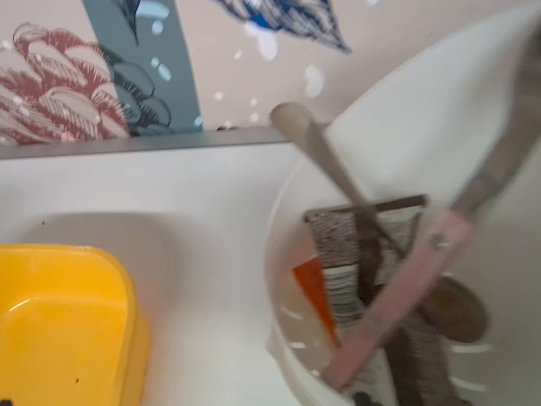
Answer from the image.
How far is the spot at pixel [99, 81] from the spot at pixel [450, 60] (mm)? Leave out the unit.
328

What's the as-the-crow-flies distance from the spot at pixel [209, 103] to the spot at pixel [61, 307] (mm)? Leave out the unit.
251

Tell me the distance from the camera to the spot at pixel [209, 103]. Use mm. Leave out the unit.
397

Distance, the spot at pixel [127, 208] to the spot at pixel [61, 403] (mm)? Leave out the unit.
162

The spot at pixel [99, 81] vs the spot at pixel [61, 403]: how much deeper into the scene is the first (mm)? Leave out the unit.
147

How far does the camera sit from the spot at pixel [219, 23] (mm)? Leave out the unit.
342

